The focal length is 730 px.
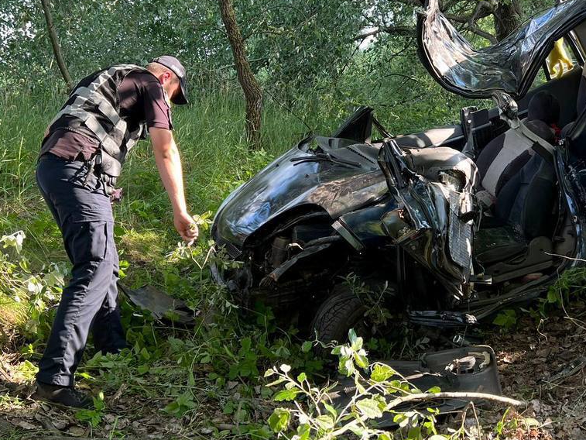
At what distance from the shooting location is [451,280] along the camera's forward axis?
370 centimetres

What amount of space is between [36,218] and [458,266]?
3.55m

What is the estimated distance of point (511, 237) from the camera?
4.34 metres

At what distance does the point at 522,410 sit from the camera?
3281 mm

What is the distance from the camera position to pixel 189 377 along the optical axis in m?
4.14

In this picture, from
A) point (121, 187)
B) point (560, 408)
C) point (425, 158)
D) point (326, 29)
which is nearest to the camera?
point (560, 408)

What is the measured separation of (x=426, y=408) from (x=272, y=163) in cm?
229

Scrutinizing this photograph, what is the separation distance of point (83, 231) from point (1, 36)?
34.1ft

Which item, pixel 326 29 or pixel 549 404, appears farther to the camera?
pixel 326 29

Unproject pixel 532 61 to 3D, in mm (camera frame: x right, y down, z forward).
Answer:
(1555, -1030, 4620)

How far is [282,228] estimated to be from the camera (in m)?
4.11

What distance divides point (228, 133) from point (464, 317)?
496 cm

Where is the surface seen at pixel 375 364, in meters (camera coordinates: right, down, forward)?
(0.31, 0.53, 2.69)

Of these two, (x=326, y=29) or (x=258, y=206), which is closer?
(x=258, y=206)

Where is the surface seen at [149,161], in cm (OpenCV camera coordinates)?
(-139, -57, 724)

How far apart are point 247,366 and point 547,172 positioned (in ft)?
7.10

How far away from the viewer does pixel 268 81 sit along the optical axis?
9.91 m

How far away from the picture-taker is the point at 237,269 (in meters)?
4.32

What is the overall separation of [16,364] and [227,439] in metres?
1.50

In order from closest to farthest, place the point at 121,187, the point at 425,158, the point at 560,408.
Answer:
the point at 560,408
the point at 425,158
the point at 121,187

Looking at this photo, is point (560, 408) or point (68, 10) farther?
point (68, 10)

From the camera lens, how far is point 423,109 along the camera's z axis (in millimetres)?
10400

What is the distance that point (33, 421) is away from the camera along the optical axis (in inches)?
146
